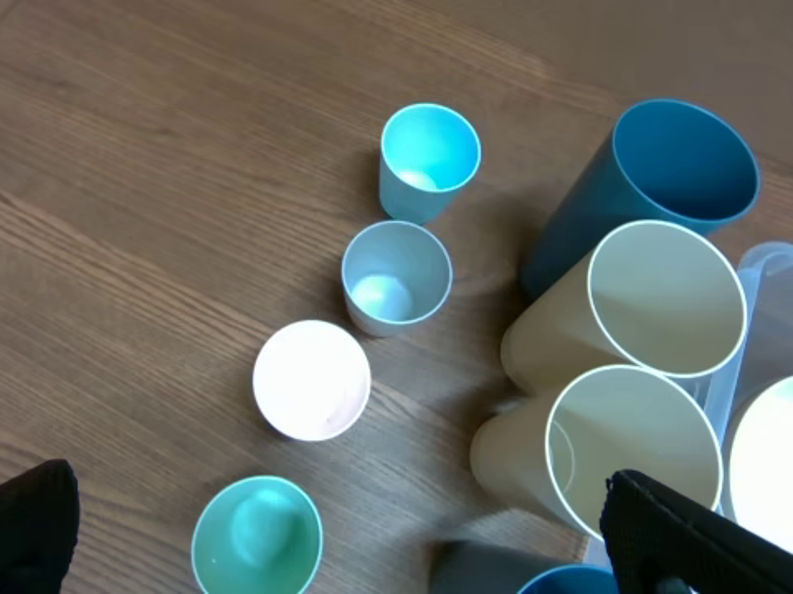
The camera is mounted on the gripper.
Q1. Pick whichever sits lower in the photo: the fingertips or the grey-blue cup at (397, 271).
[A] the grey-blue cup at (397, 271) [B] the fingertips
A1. [B]

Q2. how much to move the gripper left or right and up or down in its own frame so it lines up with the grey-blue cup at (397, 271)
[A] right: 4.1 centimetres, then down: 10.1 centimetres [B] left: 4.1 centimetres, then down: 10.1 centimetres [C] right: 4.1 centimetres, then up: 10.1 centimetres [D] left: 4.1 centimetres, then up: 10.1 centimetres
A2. [A]

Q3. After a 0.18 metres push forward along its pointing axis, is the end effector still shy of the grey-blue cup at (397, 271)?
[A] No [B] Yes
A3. [B]

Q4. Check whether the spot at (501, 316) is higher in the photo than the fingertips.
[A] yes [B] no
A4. [A]

